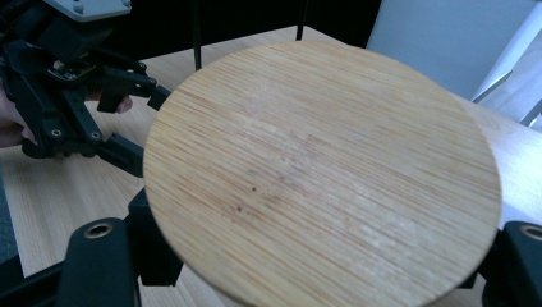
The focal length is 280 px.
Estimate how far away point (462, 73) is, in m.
1.528
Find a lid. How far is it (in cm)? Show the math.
Position in the image: (320, 173)
Opposite edges: (145, 173), (499, 173)
Span in pixels = 499 - 145 = 354 px
Physical span ~ 8.4 cm
Depth = focal length * physical span / span in pixels = 280 * 8.4 / 354 = 6.6 cm
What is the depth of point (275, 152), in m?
0.069
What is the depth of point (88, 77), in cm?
21.7
